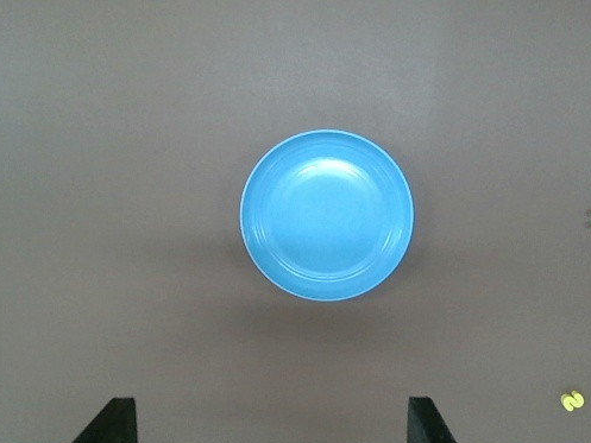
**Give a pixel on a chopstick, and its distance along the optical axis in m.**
I don't see any chopstick in this image.

**What's the spatial distance between the blue plate at x=327, y=215 and the surface at x=262, y=45? Answer in a sentence.**
It's about 0.207 metres.

